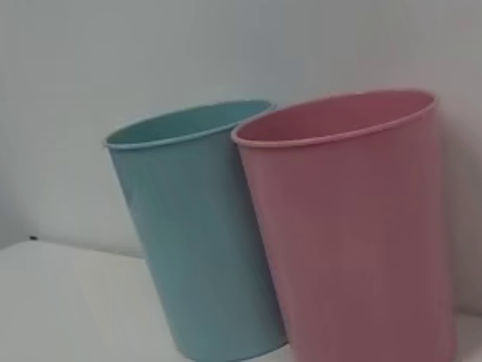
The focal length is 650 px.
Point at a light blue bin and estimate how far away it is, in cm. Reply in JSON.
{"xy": [189, 197], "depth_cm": 56.1}
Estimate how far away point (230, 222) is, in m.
0.58
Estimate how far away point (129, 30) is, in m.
0.76
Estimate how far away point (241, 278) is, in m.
0.60
